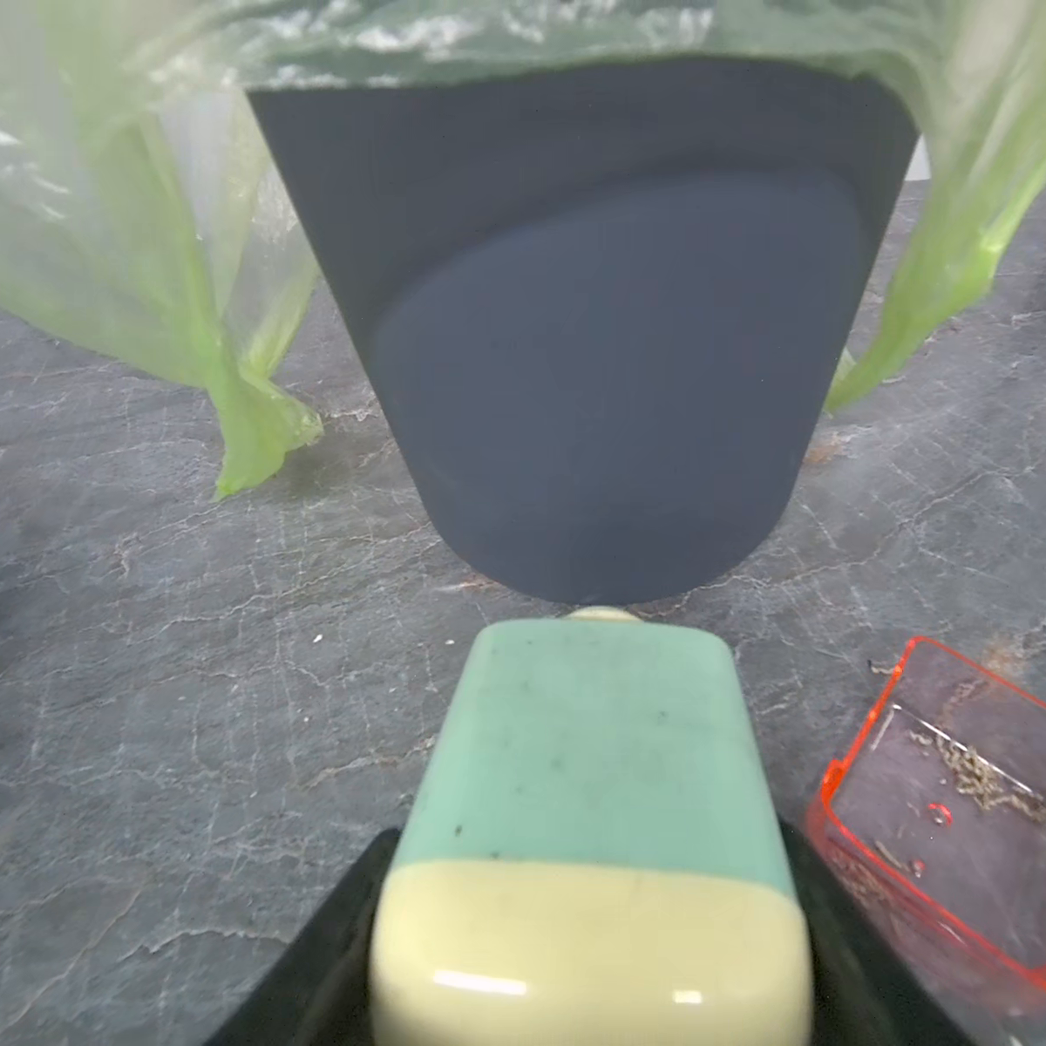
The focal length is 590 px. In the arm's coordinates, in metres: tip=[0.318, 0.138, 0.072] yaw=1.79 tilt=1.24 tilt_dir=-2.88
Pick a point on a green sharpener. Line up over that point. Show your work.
Green sharpener: at (580, 752)
Going straight down, the gripper lands at: (589, 854)
Offset right in the image ≈ 0.003 m
Offset up in the image ≈ 0.002 m
Image right, in the arm's axes = (cos(yaw), sin(yaw)) = (cos(1.79), sin(1.79)) = (-0.217, 0.976)
Image up, in the arm's axes = (-sin(yaw), cos(yaw)) = (-0.976, -0.217)
Move = offset right × image right + offset up × image up = 0.003 × (-0.217, 0.976) + 0.002 × (-0.976, -0.217) = (-0.003, 0.002) m
New position = tip + move = (0.318, 0.138) + (-0.003, 0.002) = (0.315, 0.140) m
Length of the move = √((-0.003)² + 0.002²) = 0.004 m
Lined up before moving (within 0.02 m)? 0.004 < 0.02, so yes
